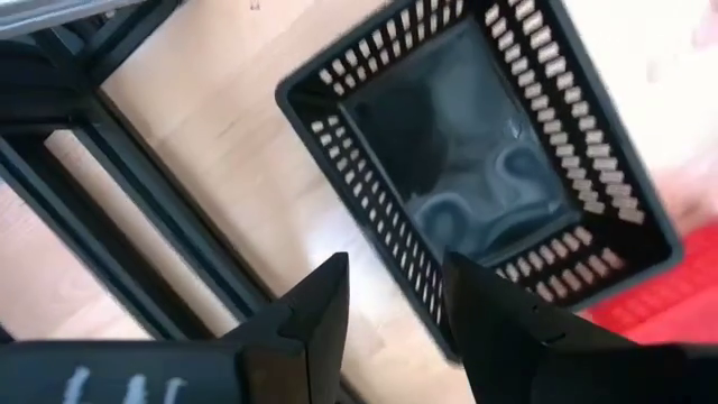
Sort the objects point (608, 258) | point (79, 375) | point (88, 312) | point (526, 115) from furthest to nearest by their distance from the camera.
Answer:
point (88, 312) > point (526, 115) > point (608, 258) > point (79, 375)

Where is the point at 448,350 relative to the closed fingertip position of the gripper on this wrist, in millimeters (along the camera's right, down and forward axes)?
(29, 48, 59)

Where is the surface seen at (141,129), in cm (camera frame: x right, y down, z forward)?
(-12.7, -4.3, 21.2)

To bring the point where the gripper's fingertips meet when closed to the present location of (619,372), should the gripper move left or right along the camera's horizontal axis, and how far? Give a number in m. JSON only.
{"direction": "right", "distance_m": 0.020}

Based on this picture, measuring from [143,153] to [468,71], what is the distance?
18.3cm

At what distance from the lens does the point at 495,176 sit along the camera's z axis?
0.20 m

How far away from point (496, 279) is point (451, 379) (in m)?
0.17

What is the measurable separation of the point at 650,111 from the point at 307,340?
0.22 meters

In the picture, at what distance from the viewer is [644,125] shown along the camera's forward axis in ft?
0.63

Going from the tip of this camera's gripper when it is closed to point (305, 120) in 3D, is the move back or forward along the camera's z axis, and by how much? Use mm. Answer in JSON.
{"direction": "forward", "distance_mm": 48}

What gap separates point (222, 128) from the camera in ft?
0.68

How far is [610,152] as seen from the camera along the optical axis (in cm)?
15.2

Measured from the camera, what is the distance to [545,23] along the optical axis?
0.14m

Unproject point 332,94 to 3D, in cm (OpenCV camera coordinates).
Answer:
(-1.5, -5.5, 18.5)

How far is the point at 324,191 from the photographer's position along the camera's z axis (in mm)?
211

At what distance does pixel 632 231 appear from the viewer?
16.5 cm

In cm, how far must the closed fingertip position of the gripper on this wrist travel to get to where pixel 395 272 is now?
5.6

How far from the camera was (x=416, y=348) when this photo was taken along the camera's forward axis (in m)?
0.23

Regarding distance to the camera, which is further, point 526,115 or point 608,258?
point 526,115

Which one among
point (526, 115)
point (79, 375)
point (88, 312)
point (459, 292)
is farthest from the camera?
point (88, 312)

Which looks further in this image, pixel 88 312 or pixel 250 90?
pixel 88 312

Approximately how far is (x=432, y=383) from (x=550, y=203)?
0.13 meters

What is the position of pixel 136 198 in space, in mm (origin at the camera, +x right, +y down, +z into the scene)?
(-125, -3, 203)

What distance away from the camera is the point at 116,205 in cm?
22.0

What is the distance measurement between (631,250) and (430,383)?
139 millimetres

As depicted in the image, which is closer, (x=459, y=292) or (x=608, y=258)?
(x=459, y=292)

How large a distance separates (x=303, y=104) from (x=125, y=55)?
0.12 metres
